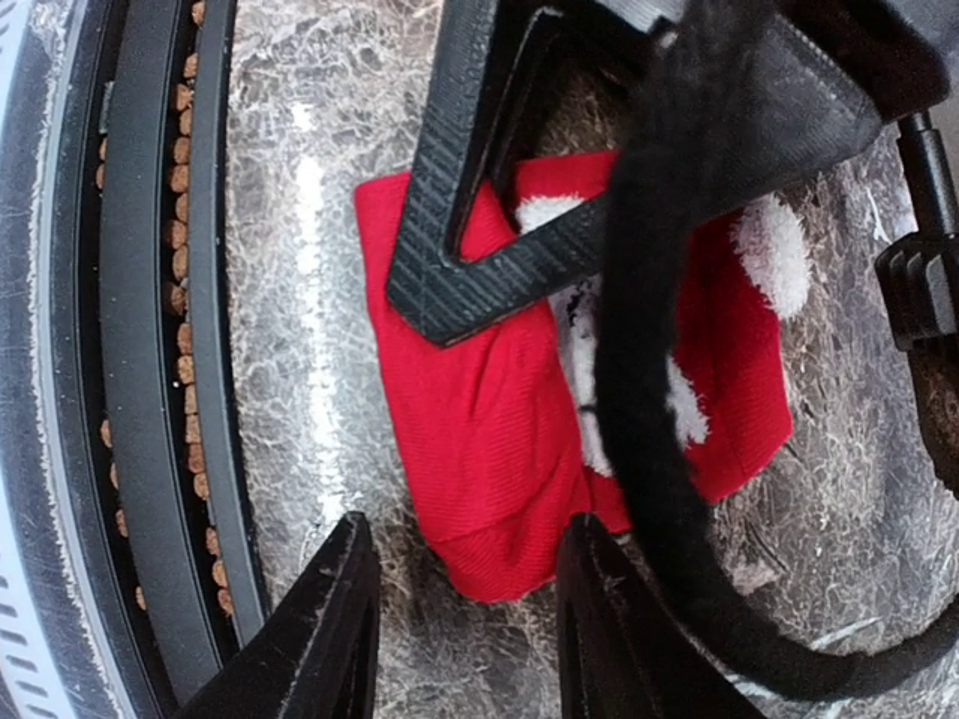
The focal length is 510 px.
| the bright red soft fabric sock approach-axis distance ahead of gripper | 0.7 inches |
